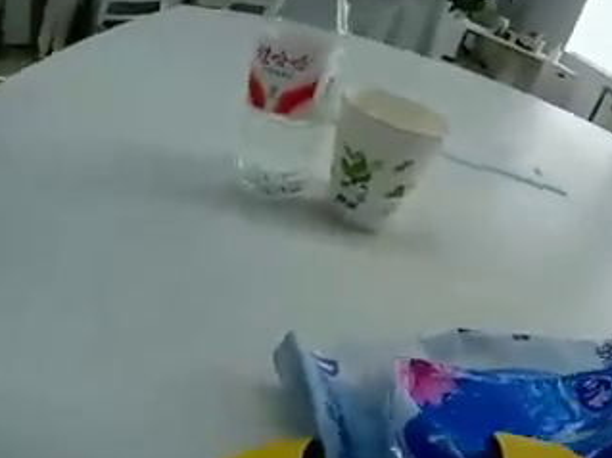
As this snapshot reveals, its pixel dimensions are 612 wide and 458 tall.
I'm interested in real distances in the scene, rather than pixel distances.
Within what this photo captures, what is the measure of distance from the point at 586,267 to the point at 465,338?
0.198 metres

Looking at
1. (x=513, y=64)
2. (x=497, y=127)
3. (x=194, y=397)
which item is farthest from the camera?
(x=513, y=64)

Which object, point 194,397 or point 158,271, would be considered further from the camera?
point 158,271

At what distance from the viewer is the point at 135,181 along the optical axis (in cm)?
27.7

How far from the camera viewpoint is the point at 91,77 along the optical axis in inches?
16.94

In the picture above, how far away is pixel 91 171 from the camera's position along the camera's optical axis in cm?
27.8

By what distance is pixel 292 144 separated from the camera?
0.258 m

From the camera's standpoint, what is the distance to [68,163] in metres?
0.281

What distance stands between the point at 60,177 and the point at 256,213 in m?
0.160

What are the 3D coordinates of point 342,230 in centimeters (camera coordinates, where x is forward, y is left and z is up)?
(27.1, -2.4, -0.1)

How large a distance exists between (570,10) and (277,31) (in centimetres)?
488.2

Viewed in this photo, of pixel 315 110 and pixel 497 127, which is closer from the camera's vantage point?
pixel 315 110

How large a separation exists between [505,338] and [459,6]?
374.4 cm

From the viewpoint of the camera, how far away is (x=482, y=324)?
0.221m

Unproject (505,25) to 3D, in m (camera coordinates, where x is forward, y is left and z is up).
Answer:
(2.869, -1.594, 1.812)

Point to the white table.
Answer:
(45, 286)

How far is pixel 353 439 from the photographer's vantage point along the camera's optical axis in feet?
0.407

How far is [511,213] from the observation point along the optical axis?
1.120ft
